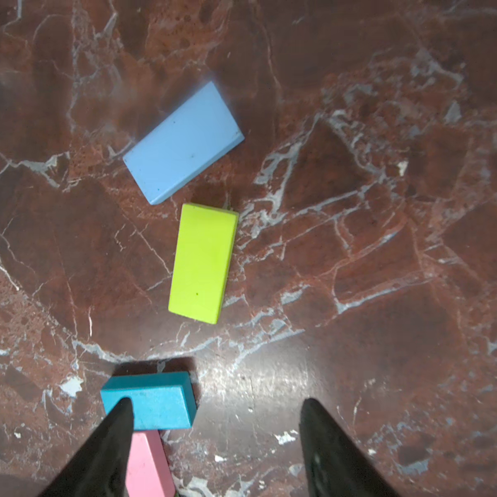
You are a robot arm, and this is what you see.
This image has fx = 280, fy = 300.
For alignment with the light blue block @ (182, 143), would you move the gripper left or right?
left
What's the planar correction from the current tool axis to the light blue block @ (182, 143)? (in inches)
left: 0.7, up: 2.7
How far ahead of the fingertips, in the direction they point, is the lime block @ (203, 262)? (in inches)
2.9
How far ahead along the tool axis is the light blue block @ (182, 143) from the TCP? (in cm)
9.0
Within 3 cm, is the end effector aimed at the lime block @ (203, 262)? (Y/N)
Y.
